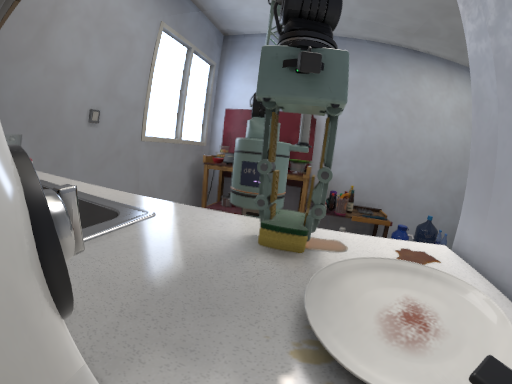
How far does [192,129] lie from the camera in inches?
96.89

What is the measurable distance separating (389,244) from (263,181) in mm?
237

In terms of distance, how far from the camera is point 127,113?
1.446 metres

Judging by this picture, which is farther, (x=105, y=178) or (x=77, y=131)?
(x=105, y=178)

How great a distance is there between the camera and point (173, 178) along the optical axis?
2.178 meters

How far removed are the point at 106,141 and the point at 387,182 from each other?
2.657m

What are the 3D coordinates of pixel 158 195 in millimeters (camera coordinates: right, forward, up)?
(-877, 1982, -31)

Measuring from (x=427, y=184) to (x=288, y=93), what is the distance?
106.35 inches

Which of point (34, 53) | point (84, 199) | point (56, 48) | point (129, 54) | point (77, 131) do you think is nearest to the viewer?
point (84, 199)

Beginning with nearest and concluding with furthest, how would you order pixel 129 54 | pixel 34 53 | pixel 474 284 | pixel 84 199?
pixel 474 284 < pixel 84 199 < pixel 34 53 < pixel 129 54

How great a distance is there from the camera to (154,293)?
6.71 inches

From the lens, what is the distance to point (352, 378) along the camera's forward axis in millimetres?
100

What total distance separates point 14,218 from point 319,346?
0.169m

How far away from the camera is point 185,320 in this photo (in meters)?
0.146

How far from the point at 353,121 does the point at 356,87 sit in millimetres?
400

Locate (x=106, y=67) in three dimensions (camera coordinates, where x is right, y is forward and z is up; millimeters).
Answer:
(-967, 1147, 805)

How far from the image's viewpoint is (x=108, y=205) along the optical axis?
1.253ft

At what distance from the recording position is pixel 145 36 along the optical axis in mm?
1380

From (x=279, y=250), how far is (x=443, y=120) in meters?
2.888

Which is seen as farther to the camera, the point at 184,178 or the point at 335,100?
the point at 184,178

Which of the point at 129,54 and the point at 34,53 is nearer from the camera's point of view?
the point at 34,53

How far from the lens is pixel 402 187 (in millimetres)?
2268

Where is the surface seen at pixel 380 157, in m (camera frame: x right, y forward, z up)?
(1.365, 2.298, 0.378)
